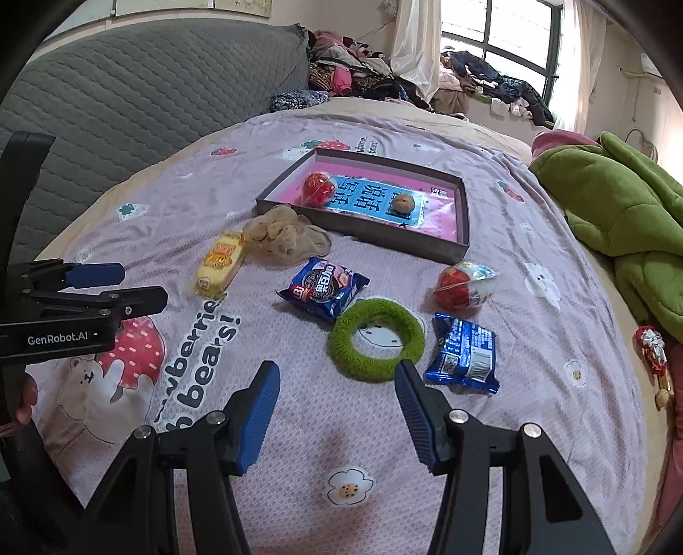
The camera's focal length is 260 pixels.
the depth at pixel [164, 297] in inches?
Answer:
5.9in
What depth does the camera see pixel [418, 110] at in inches?
Answer:
45.0in
Measured from the camera, is pixel [534, 207] farther than pixel [223, 365]? (yes/no)
Answer:
yes
What's the distance from my viewpoint to pixel [307, 430] in inches?
Answer:
6.6in
am i right that pixel [431, 345] is further from camera than pixel [366, 364]
(yes/no)
Answer:
yes
